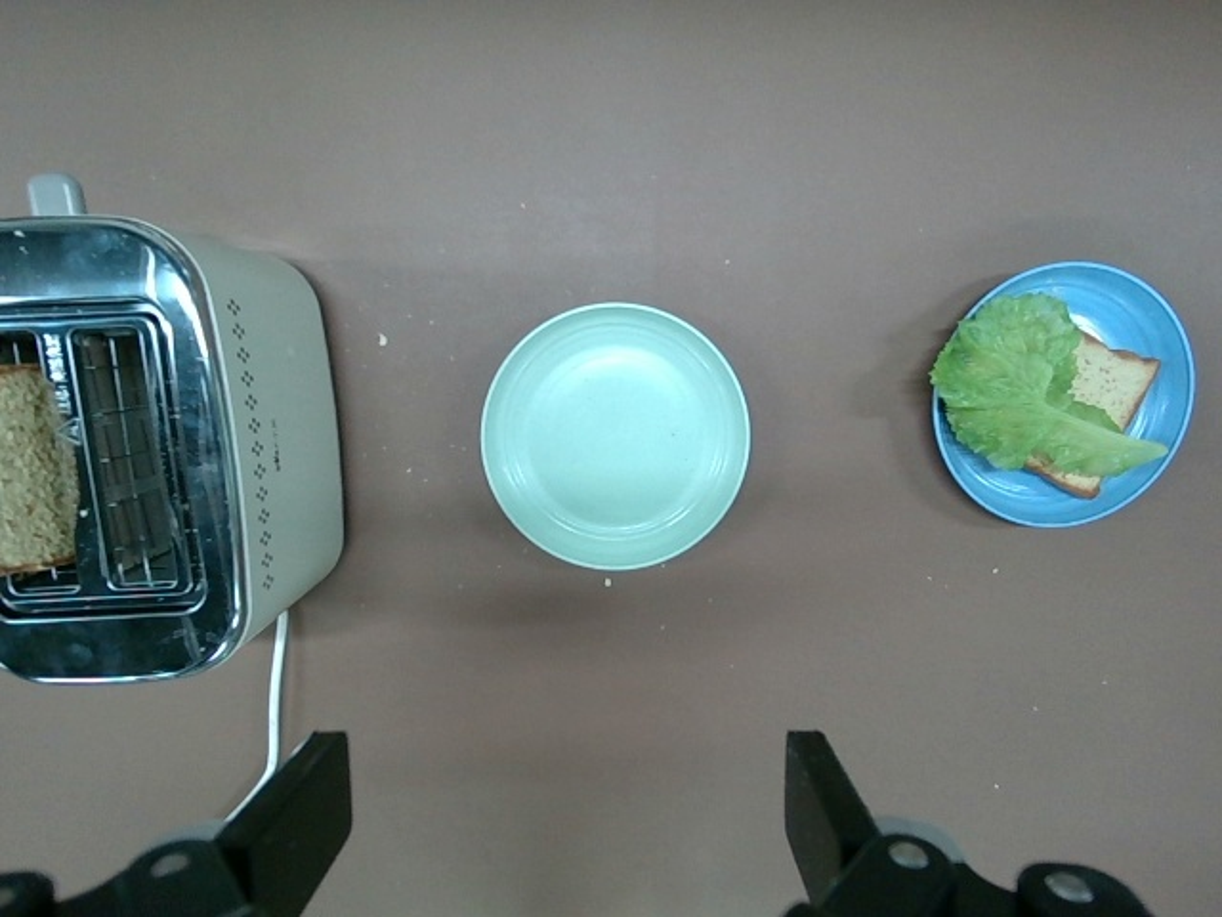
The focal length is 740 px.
Does the mint-green plate at 617,428 come in narrower than 3 inches? Yes or no?
Answer: no
right or left: where does the mint-green plate at 617,428 have to go to get to the blue plate at 1117,306?
Answer: right
Measured against the bread slice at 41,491, does the blue plate at 1117,306 sit left or right in the frame?
Answer: right
Compared with the toaster, is the mint-green plate at 617,428 further right or left in the photo?
Answer: right
Is the blue plate at 1117,306 located up or down from the bread slice, as seen in the picture?
Answer: up
